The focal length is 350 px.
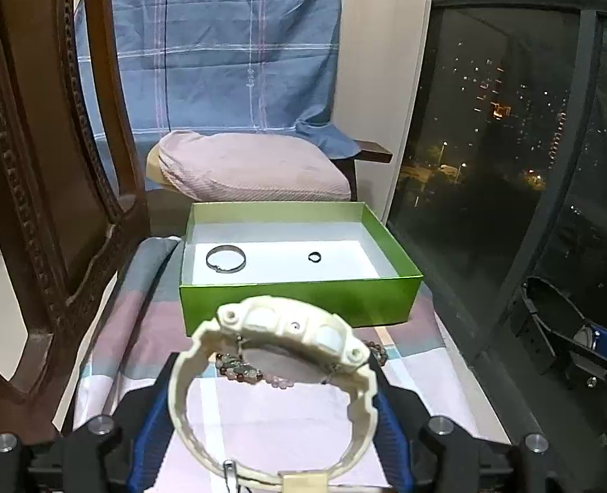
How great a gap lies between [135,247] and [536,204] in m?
0.911

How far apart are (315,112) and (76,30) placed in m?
0.891

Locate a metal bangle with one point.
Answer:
[225,258]

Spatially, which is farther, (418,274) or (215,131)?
(215,131)

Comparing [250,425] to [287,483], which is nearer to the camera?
[287,483]

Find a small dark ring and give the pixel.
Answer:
(315, 257)

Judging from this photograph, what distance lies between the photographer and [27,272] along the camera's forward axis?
197mm

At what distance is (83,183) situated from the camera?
0.974 feet

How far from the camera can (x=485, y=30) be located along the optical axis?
2.812 ft

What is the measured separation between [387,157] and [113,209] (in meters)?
0.965

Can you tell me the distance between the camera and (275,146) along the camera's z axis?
782mm

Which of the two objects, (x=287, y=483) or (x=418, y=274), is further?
(x=418, y=274)

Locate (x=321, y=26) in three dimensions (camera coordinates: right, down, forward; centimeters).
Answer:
(7.9, -76.5, 102.9)

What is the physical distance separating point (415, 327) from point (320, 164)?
0.418 meters

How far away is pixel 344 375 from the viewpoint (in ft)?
0.313

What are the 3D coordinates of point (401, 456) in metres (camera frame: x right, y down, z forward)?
(0.024, 0.047, 0.067)

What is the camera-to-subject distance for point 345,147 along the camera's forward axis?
3.568 ft

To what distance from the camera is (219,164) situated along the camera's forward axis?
626 millimetres

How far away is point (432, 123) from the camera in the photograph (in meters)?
1.238
